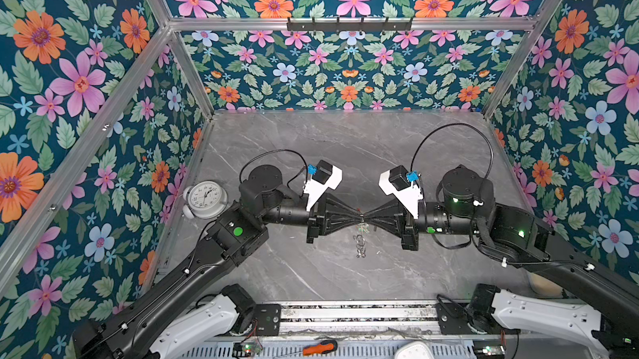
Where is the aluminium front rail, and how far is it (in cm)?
(399, 318), 76.8 cm
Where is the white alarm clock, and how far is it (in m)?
(204, 199), 0.928 m
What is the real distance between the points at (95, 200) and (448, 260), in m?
0.94
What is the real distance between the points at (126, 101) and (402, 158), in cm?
87.2
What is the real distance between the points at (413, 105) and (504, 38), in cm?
39.7
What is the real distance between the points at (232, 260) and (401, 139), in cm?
81.3
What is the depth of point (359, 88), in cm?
118.8
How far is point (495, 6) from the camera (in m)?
0.92
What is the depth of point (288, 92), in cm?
119.5
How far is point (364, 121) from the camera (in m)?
1.21
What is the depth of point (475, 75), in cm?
113.6
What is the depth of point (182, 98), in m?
1.08
